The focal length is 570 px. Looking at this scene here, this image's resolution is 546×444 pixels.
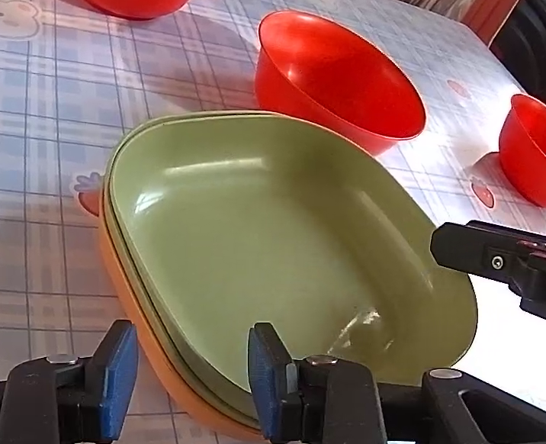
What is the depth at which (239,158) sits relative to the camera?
25.5 cm

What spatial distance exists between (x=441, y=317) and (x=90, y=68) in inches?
9.24

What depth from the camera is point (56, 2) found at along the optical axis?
340 millimetres

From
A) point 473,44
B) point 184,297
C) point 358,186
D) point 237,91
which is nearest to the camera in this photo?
point 184,297

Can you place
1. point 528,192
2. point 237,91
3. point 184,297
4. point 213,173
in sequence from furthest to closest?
point 528,192
point 237,91
point 213,173
point 184,297

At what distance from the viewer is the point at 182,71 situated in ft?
1.160

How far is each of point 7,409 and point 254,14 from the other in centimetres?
42.7

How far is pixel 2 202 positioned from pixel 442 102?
0.411 meters

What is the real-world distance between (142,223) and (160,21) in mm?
219

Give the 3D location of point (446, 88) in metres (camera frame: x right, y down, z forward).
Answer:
(0.175, -0.129, 0.541)

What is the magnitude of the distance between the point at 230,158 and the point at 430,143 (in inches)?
9.71

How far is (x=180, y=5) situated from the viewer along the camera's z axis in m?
0.372

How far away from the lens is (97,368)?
0.101m

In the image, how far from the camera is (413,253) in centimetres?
25.3

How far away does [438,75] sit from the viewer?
21.79 inches

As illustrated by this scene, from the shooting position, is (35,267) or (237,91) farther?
(237,91)

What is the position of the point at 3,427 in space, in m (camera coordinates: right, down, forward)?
(-0.038, 0.030, 0.072)

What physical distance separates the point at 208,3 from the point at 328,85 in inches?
4.81

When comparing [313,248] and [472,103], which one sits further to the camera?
[472,103]

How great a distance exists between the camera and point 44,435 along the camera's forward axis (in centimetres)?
7.1

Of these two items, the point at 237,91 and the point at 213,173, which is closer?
the point at 213,173

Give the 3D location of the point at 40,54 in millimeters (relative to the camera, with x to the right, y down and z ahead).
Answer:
(-133, -97, 301)

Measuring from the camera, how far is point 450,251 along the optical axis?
0.229 metres
